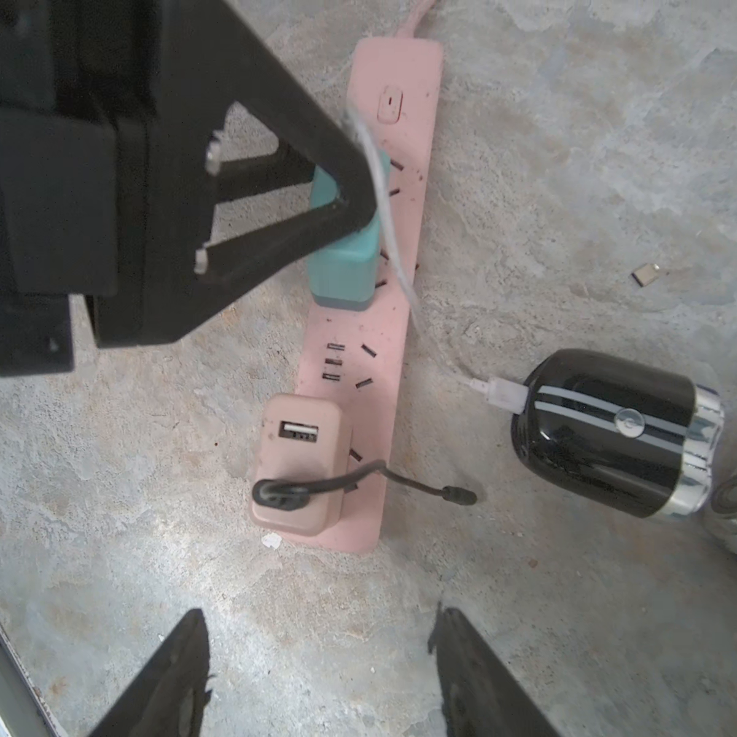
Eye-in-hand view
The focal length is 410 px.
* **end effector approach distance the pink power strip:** 4.3 inches
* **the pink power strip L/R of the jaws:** right
